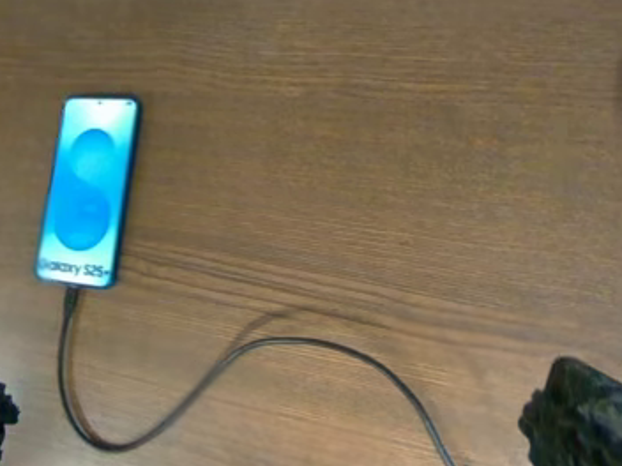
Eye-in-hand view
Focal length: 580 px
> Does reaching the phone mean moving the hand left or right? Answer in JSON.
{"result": "left"}
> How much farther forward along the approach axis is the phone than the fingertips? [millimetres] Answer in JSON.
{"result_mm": 347}
